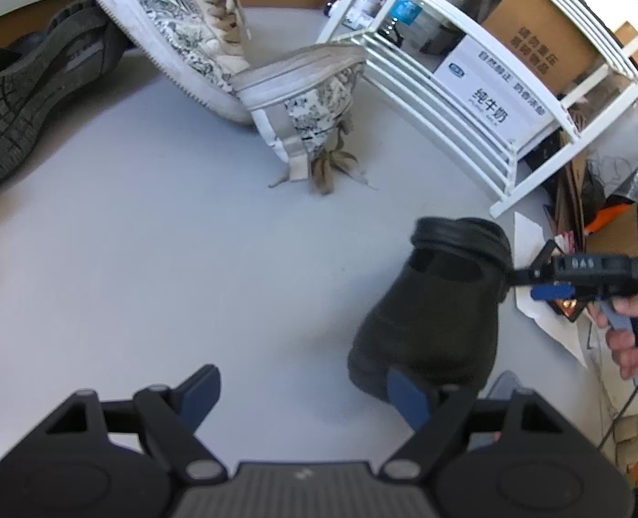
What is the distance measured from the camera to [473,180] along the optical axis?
0.569 meters

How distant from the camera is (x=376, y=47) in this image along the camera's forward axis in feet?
2.128

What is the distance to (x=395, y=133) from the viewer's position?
1.713 feet

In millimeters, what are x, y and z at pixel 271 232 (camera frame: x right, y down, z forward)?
(-46, -27, 332)

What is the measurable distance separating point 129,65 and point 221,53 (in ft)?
0.605

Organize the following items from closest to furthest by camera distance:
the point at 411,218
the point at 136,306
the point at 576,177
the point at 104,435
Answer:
the point at 104,435 → the point at 136,306 → the point at 411,218 → the point at 576,177

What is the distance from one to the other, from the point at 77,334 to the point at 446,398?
0.258 m

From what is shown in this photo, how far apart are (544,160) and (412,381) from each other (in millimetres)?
893

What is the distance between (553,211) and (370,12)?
67.5 cm

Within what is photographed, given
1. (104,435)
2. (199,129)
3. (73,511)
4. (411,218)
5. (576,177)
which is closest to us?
(73,511)

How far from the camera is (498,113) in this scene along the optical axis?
2.138ft

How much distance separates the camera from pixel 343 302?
33.0cm

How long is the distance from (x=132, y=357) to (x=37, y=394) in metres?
0.090

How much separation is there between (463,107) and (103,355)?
0.810m

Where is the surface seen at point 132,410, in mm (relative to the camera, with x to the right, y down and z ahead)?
(-52, 41, 76)

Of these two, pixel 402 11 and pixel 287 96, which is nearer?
pixel 287 96

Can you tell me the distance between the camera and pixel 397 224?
41.8 cm

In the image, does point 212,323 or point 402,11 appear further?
point 402,11

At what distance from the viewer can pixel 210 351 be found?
0.834 feet

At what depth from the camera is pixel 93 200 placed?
263mm

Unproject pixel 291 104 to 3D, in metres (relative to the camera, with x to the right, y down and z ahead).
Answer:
(-0.024, -0.139, 0.280)

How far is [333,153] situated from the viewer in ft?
1.359

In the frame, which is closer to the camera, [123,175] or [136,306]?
[136,306]
